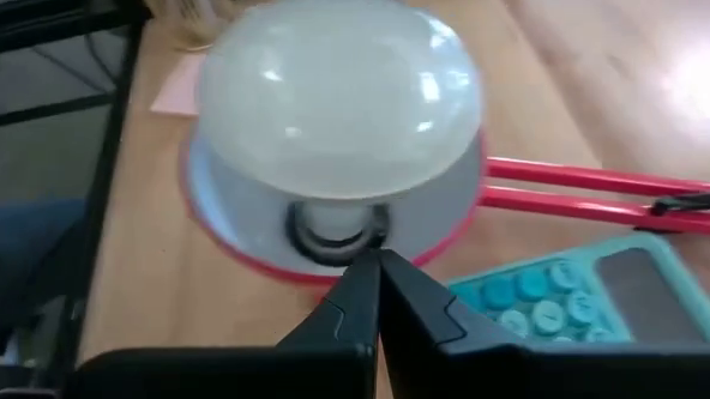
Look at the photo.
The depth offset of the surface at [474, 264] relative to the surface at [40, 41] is -228 mm.
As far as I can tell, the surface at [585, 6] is 377 mm from the camera.
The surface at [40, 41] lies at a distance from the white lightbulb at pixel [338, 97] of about 560 mm.
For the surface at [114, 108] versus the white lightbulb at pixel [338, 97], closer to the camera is the white lightbulb at pixel [338, 97].
